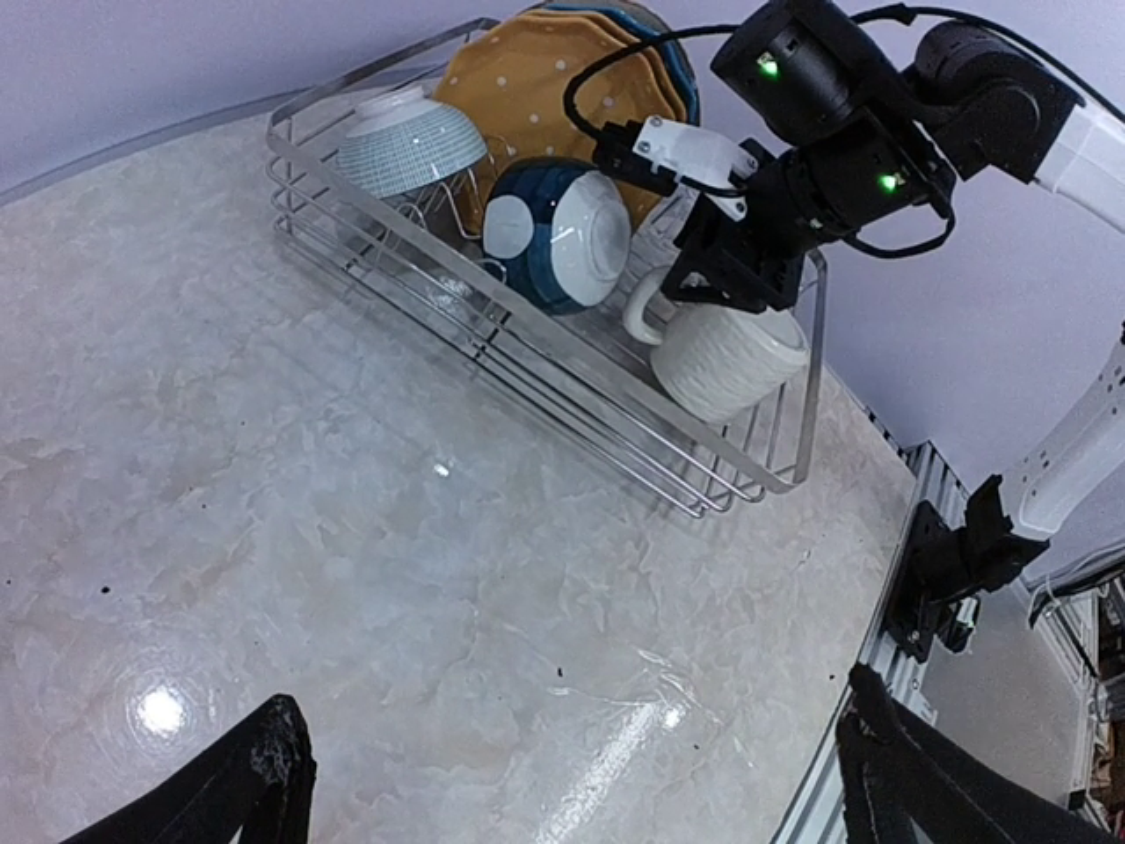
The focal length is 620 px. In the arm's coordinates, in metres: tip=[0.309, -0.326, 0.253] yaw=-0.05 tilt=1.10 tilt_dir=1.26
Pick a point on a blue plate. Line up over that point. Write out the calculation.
Blue plate: at (681, 78)
Going straight down, the gripper lands at: (357, 759)
Offset right in the image ≈ 0.124 m
Offset up in the image ≈ 0.429 m
Image right, in the arm's axes = (cos(yaw), sin(yaw)) = (cos(-0.05), sin(-0.05)) = (0.999, -0.050)
Image up, in the arm's axes = (-sin(yaw), cos(yaw)) = (0.050, 0.999)
Move = offset right × image right + offset up × image up = 0.124 × (0.999, -0.050) + 0.429 × (0.050, 0.999) = (0.145, 0.422) m
Goal = tip + move = (0.309, -0.326) + (0.145, 0.422) = (0.454, 0.096) m
Distance to move = √(0.145² + 0.422²) = 0.446 m
Lined up to begin with (within 0.02 m)? 0.446 ≥ 0.02, so no
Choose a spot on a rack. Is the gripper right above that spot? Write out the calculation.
Rack: at (533, 359)
Going straight down, the gripper lands at: (357, 759)
Offset right in the image ≈ 0.094 m
Offset up in the image ≈ 0.284 m
Image right, in the arm's axes = (cos(yaw), sin(yaw)) = (cos(-0.05), sin(-0.05)) = (0.999, -0.050)
Image up, in the arm's axes = (-sin(yaw), cos(yaw)) = (0.050, 0.999)
Move = offset right × image right + offset up × image up = 0.094 × (0.999, -0.050) + 0.284 × (0.050, 0.999) = (0.108, 0.279) m
Goal = tip + move = (0.309, -0.326) + (0.108, 0.279) = (0.417, -0.047) m
Distance to move = √(0.108² + 0.279²) = 0.299 m
Lined up (within 0.02 m)? 0.299 ≥ 0.02, so no
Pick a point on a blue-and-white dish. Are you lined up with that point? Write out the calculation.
Blue-and-white dish: at (556, 218)
Going straight down, the gripper lands at: (357, 759)
Offset right in the image ≈ 0.055 m
Offset up in the image ≈ 0.293 m
Image right, in the arm's axes = (cos(yaw), sin(yaw)) = (cos(-0.05), sin(-0.05)) = (0.999, -0.050)
Image up, in the arm's axes = (-sin(yaw), cos(yaw)) = (0.050, 0.999)
Move = offset right × image right + offset up × image up = 0.055 × (0.999, -0.050) + 0.293 × (0.050, 0.999) = (0.070, 0.290) m
Goal = tip + move = (0.309, -0.326) + (0.070, 0.290) = (0.379, -0.036) m
Distance to move = √(0.070² + 0.290²) = 0.298 m
Lined up (within 0.02 m)? 0.298 ≥ 0.02, so no
